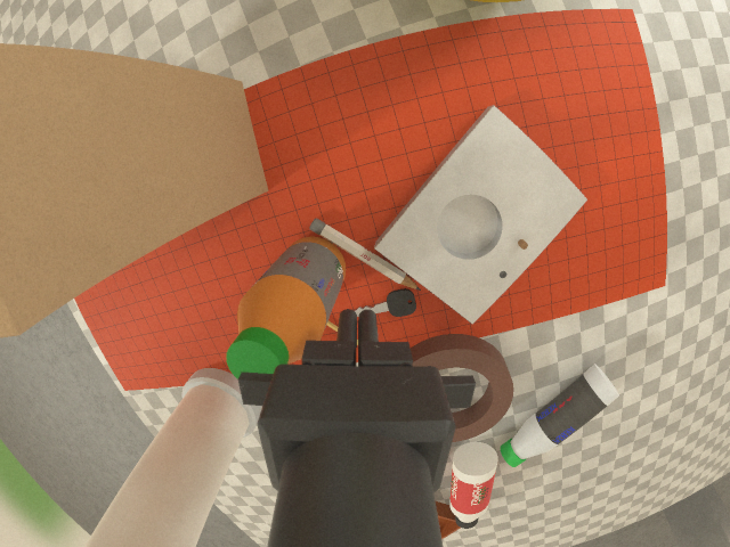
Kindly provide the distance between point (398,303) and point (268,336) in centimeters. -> 14.5
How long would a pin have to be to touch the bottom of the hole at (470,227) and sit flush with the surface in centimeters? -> 1.4
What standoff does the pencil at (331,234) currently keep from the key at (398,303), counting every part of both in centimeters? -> 0.4
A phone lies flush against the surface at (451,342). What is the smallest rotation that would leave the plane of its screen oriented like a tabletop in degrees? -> 90
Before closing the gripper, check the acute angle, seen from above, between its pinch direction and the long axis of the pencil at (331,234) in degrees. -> 30
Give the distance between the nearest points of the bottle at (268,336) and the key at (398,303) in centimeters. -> 2.3
